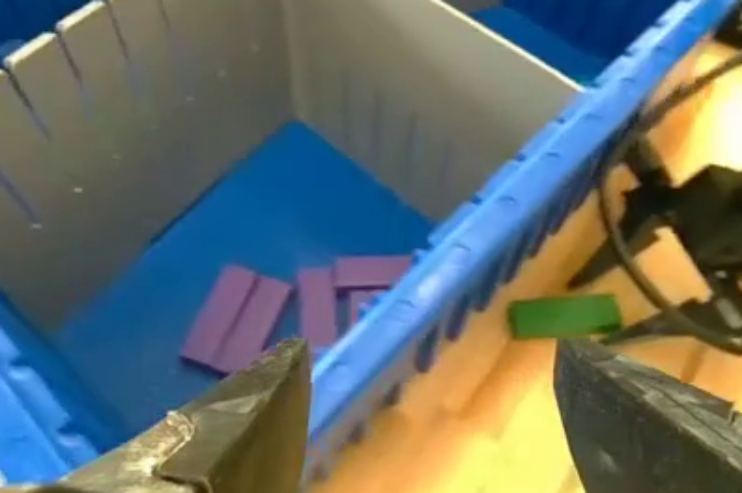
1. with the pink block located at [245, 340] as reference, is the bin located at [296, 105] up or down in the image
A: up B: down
A
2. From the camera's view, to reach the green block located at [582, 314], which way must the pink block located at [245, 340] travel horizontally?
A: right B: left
A
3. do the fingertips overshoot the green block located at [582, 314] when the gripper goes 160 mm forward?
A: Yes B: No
B
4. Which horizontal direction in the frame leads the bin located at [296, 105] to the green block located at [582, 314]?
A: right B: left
A
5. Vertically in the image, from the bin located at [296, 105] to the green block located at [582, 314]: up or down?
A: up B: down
B
